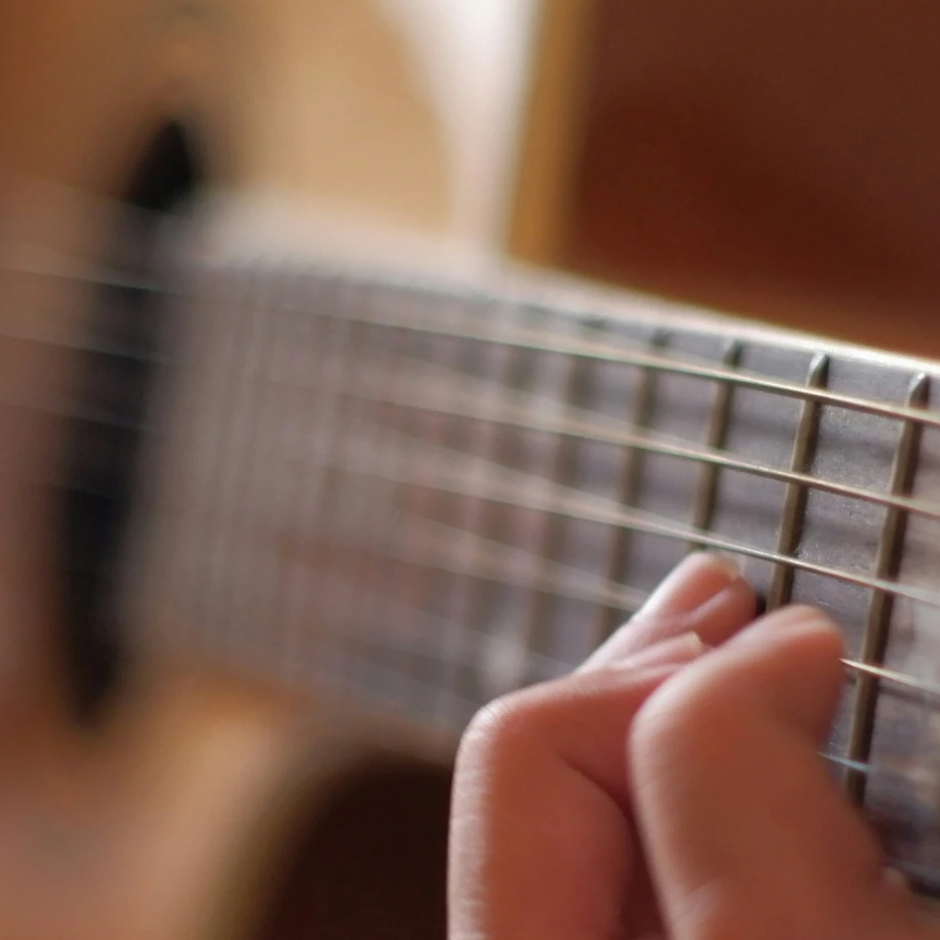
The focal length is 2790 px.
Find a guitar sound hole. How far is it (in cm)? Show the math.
Location: (117, 414)
Edges: (74, 714), (169, 119)
Size in the image = √((169 - 74)² + (714 - 119)²) = 603 px
Actual size ≈ 10.0 cm
Distance = focal length × actual size / size in the image = 2790 × 10.0 / 603 = 46.3 cm
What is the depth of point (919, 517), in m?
0.255
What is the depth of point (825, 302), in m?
0.359
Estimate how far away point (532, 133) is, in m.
0.358
